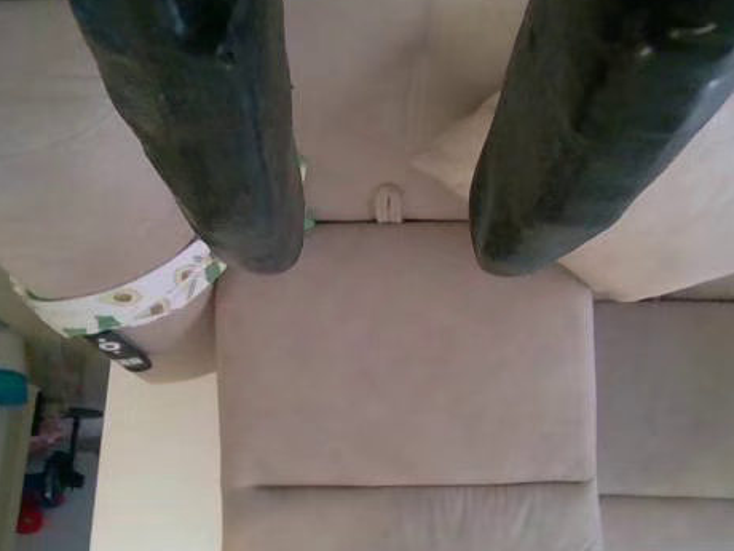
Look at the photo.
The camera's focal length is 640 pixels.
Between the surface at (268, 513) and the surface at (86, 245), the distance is 488 millimeters.
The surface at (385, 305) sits 970 millimeters from the camera.
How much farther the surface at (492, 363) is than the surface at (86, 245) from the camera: 254 millimeters.
